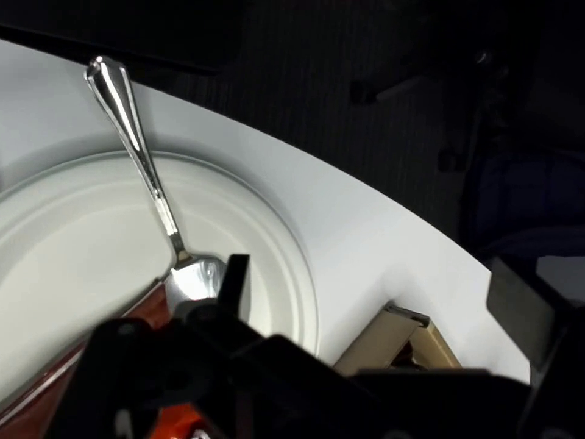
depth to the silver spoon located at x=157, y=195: 0.257 metres
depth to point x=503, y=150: 1.295 metres
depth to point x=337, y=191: 0.324 metres
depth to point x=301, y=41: 1.045 metres
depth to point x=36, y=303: 0.236 metres
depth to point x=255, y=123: 0.999 metres
